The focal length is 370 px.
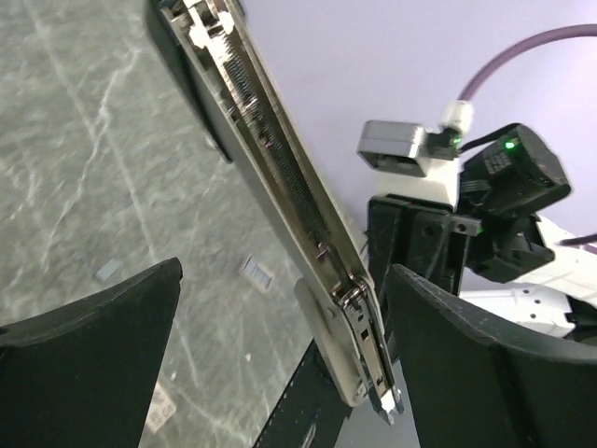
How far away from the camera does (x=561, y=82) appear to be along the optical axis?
1.864ft

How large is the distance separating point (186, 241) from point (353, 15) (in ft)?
1.648

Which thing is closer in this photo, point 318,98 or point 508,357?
point 508,357

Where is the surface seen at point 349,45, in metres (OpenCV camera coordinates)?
(0.098, -0.339, 0.681)

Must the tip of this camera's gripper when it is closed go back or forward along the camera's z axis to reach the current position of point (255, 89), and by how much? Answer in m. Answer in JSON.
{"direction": "back", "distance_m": 0.029}

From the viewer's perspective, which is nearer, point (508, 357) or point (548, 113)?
point (508, 357)

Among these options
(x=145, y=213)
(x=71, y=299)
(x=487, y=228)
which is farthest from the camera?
(x=145, y=213)

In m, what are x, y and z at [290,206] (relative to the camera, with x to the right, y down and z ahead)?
(-0.003, -0.008, 0.141)

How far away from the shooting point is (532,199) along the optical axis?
284 mm

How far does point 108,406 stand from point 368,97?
71.2 cm

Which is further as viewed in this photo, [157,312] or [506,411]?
[157,312]

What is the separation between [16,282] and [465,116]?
39.3cm

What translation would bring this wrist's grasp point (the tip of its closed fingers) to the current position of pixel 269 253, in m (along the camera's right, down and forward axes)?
(-0.038, 0.025, 0.429)

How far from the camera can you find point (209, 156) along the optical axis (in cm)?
56.1

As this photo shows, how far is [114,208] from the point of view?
0.420 meters

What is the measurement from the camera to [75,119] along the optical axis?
1.397 ft

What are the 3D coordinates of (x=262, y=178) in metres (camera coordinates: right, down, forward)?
(-0.012, -0.017, 0.132)

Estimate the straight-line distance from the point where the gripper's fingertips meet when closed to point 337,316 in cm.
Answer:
4.0

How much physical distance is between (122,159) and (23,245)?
0.508 ft

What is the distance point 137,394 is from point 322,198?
92 millimetres

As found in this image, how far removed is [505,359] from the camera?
6.3cm

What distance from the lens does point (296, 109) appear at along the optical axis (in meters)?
0.786

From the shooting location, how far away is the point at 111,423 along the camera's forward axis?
95mm

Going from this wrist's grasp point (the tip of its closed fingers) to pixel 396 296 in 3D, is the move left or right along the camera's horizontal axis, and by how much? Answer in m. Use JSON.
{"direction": "right", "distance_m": 0.042}

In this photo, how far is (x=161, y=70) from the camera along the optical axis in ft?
1.826

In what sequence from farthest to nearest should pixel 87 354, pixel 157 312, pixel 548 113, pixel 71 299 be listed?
pixel 548 113 > pixel 71 299 > pixel 157 312 > pixel 87 354

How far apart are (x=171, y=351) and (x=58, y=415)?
35.9cm
